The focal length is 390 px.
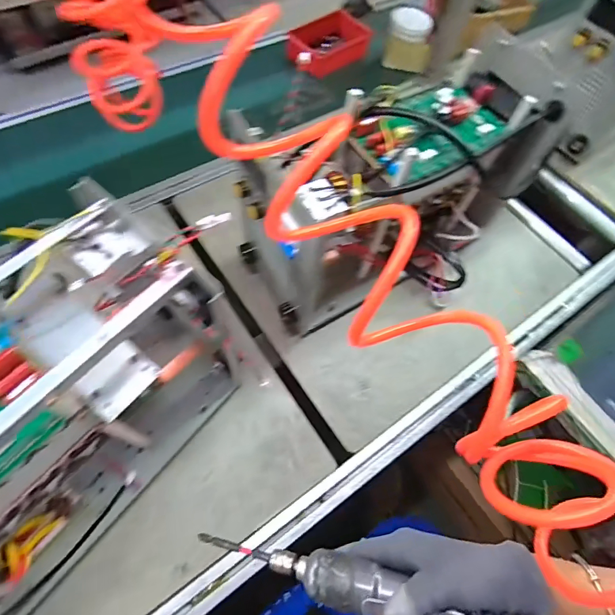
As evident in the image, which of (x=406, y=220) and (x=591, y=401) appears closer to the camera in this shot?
(x=406, y=220)

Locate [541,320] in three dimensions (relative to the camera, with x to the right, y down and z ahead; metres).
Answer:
(0.438, 0.024, 0.732)

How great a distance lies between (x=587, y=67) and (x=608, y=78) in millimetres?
48

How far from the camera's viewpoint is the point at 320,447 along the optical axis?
60.0cm

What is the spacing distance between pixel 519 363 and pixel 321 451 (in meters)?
0.376

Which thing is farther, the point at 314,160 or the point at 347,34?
the point at 347,34

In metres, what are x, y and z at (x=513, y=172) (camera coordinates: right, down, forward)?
(0.351, -0.230, 0.666)

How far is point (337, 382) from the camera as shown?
2.129 ft

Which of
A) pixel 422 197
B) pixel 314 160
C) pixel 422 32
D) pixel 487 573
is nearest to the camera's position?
pixel 314 160

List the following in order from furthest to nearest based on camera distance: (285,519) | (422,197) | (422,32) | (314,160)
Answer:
(422,32)
(422,197)
(285,519)
(314,160)

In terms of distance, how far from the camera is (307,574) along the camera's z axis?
0.344m

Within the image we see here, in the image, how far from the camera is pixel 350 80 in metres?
1.042

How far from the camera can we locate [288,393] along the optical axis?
2.082ft

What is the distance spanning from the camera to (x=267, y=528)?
1.769ft

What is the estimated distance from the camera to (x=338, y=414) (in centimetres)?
62.5

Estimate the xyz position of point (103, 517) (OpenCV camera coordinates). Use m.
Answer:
(-0.271, 0.280, 0.520)

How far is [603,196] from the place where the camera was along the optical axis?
924 mm

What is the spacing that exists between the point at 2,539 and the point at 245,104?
1.004 meters

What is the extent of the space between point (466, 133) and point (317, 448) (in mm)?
508

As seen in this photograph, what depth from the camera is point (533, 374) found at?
65.9 centimetres

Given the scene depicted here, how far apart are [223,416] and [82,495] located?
8.03 inches

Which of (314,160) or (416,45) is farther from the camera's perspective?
(416,45)

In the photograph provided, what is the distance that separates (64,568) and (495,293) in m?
0.780
